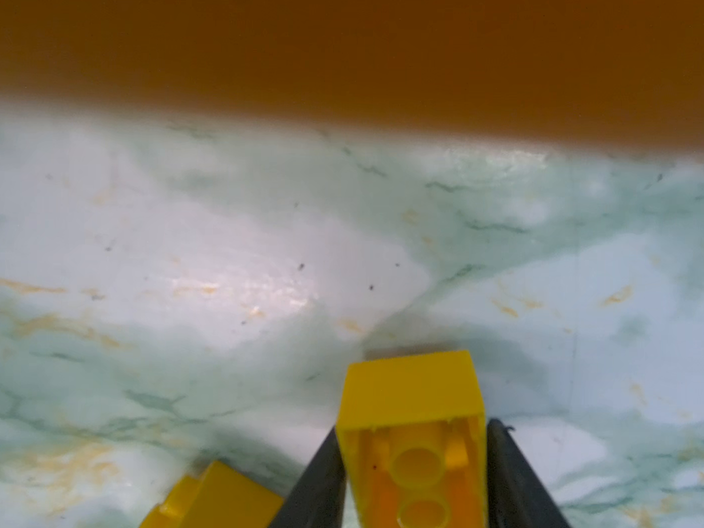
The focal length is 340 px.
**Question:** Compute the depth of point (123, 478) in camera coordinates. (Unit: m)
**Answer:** approximately 0.122 meters

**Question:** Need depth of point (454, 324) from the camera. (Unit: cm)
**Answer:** approximately 8.7 centimeters

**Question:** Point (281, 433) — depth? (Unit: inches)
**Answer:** approximately 4.3 inches

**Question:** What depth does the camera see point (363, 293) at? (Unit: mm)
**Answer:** approximately 87 millimeters

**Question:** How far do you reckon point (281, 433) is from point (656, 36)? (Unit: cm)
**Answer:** approximately 13.3 centimeters

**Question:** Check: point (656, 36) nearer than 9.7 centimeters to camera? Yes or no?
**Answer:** yes

